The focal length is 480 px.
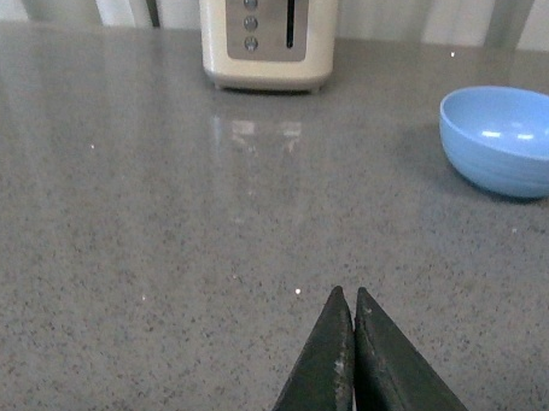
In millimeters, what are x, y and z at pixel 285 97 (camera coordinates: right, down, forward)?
(14, -131, 582)

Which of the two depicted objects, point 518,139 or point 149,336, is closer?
point 149,336

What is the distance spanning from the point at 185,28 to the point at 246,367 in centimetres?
69.1

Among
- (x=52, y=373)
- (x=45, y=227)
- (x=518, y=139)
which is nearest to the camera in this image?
(x=52, y=373)

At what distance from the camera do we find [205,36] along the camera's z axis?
543 millimetres

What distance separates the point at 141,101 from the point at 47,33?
1.127 ft

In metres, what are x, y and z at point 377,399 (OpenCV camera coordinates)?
(0.016, 0.031, 0.076)

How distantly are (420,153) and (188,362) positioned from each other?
0.310 m

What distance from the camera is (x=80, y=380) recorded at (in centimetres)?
25.2

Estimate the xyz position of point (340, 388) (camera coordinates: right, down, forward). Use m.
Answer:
(0.010, 0.027, 0.070)

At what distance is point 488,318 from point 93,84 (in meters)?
0.520

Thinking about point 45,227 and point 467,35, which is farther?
point 467,35

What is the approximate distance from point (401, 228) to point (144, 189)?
211mm

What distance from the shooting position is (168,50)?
28.57 inches

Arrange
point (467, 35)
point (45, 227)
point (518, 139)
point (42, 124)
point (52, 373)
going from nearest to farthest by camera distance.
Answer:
point (52, 373), point (45, 227), point (518, 139), point (42, 124), point (467, 35)

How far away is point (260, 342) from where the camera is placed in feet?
0.895

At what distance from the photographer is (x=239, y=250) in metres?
0.342

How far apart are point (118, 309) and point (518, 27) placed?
782 mm

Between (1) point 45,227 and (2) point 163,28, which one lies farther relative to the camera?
(2) point 163,28

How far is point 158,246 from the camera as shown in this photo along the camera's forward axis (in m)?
0.344

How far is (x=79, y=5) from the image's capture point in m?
0.827

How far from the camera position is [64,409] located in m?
0.238

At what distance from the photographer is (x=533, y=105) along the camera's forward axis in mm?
441
